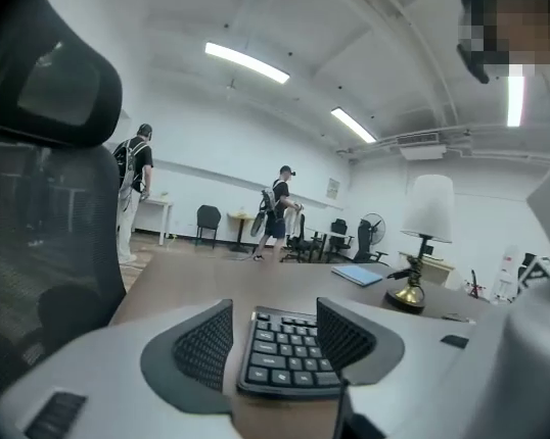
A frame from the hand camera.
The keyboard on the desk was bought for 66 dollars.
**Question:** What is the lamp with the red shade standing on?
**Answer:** A desk, but its shade is white

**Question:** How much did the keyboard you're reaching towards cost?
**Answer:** 66 dollars

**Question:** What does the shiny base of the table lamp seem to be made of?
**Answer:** It looks like brass or another gold-coloured metal.

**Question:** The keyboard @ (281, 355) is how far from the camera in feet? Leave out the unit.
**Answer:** 0.5

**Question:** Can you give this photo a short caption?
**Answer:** Gripper over a keyboard in an office

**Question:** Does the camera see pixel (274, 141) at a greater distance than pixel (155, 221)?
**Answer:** Yes.

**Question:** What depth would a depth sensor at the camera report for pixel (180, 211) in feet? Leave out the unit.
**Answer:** 10.1

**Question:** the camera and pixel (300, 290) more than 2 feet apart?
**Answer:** No.

